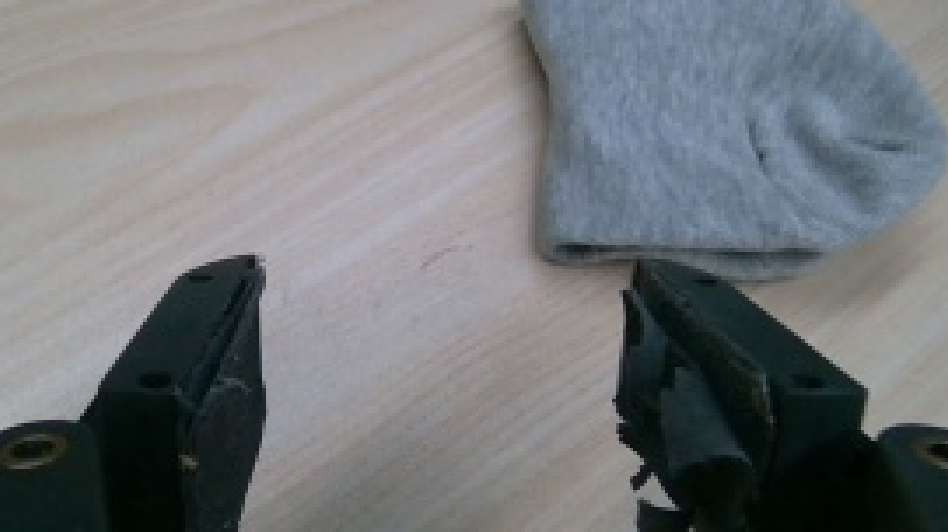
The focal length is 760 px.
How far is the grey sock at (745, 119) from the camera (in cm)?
16.4
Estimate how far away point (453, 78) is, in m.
0.18
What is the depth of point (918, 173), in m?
0.16
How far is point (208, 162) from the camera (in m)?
0.16
